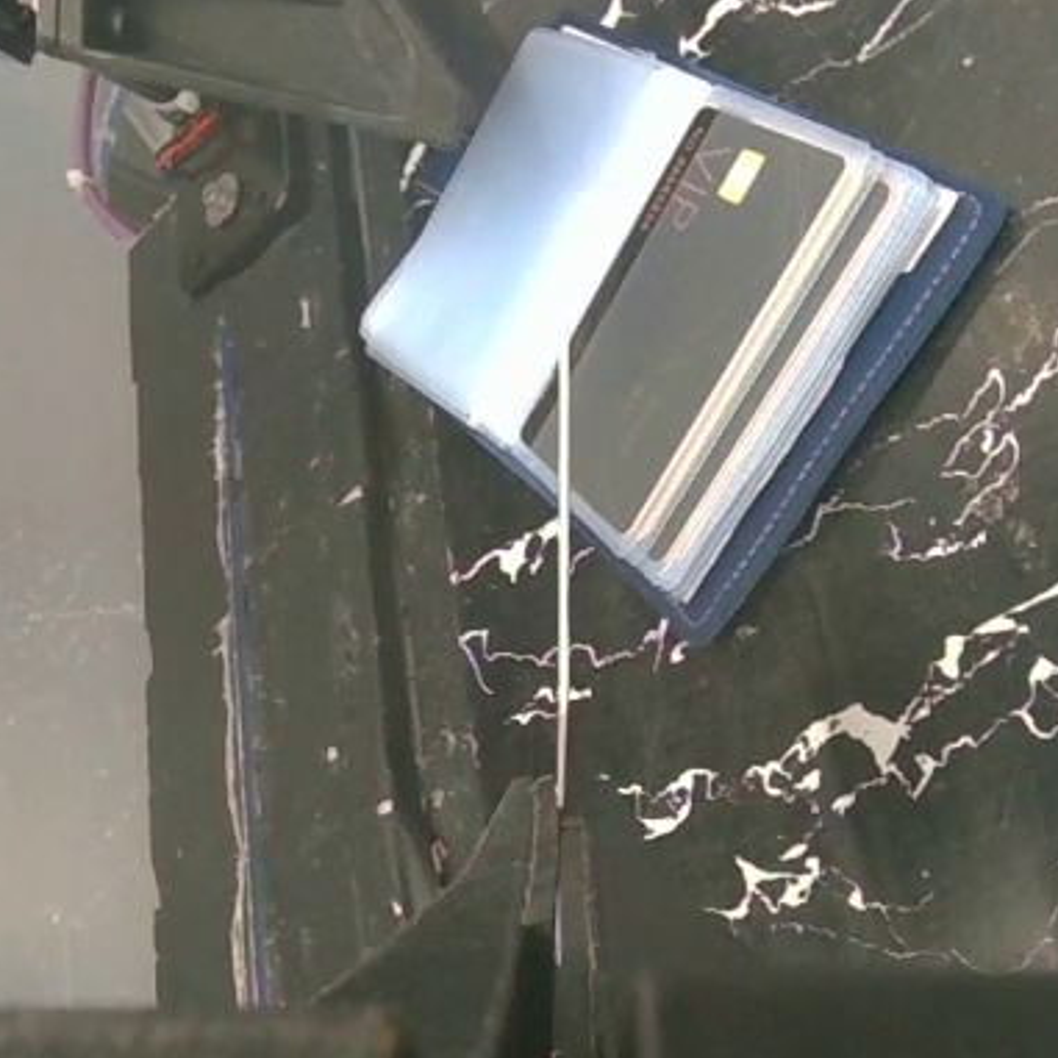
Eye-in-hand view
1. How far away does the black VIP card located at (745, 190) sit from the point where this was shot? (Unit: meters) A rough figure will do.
0.25 m
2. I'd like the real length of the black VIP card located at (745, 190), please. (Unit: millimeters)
85 mm
